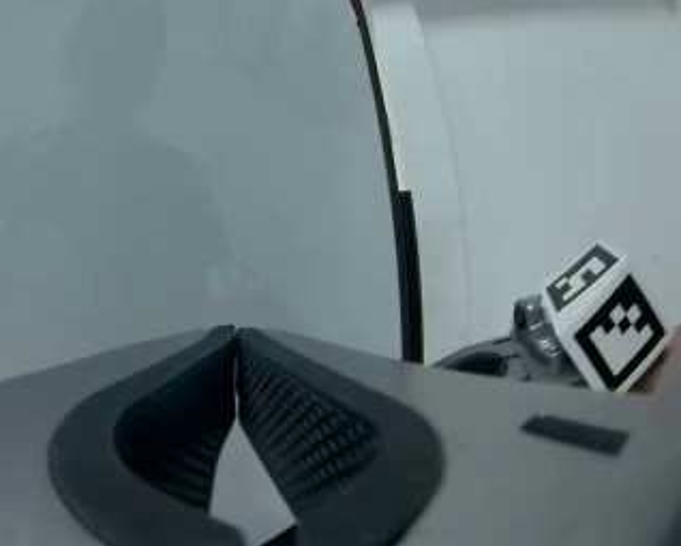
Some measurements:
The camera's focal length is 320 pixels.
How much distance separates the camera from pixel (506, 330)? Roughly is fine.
77 centimeters.
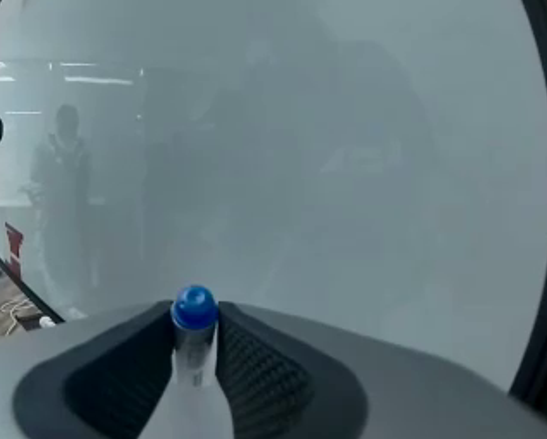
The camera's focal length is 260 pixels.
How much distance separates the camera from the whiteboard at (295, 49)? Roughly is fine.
13 centimeters.
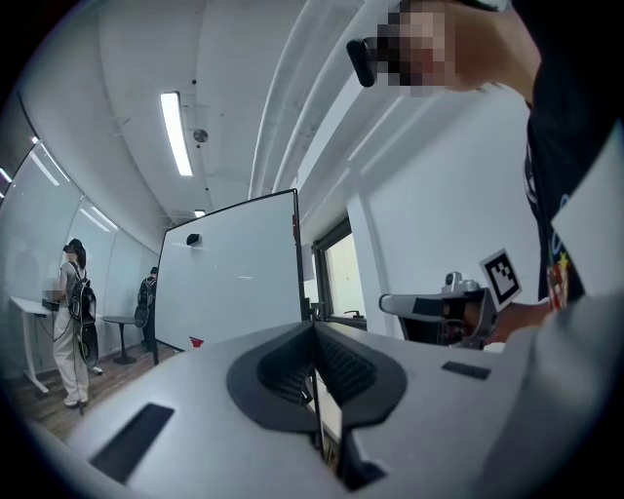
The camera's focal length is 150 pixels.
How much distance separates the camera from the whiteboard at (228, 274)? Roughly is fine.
71 centimeters.
